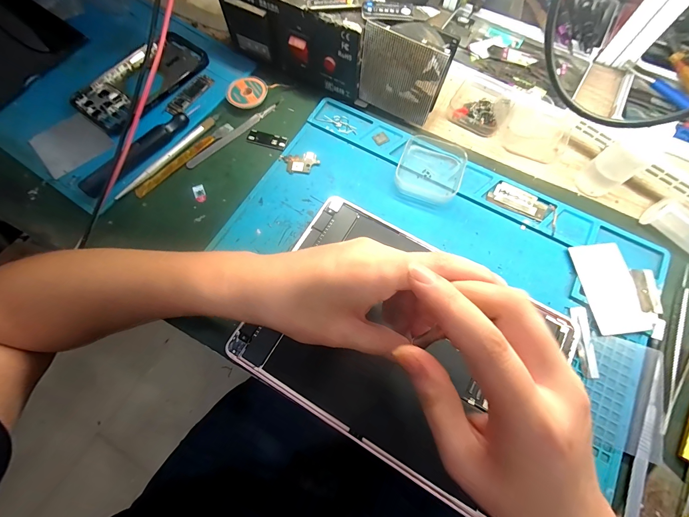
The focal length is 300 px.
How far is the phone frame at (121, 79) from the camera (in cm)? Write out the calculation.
Opposite edges: (89, 119), (188, 41)
True span across the view ≈ 14.6 cm
Span in the image = √((188 − 89)² + (119 − 41)²) = 126 px
Distance = focal length × true span ÷ span in the image = 300 × 14.6 ÷ 126 = 34.8 cm
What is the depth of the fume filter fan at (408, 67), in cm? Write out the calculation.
Opposite edges: (419, 21), (382, 111)
True span across the view ≈ 9.7 cm
Span in the image = √((419 − 382)² + (111 − 21)²) = 97 px
Distance = focal length × true span ÷ span in the image = 300 × 9.7 ÷ 97 = 30.0 cm
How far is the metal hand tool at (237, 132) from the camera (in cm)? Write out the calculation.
Opposite edges: (185, 166), (277, 104)
True span across the view ≈ 12.2 cm
Span in the image = √((277 − 185)² + (166 − 104)²) = 111 px
Distance = focal length × true span ÷ span in the image = 300 × 12.2 ÷ 111 = 33.0 cm
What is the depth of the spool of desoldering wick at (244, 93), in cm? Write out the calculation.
Opposite edges: (226, 93), (267, 93)
True span across the view ≈ 4.7 cm
Span in the image = 267 − 226 = 41 px
Distance = focal length × true span ÷ span in the image = 300 × 4.7 ÷ 41 = 34.4 cm
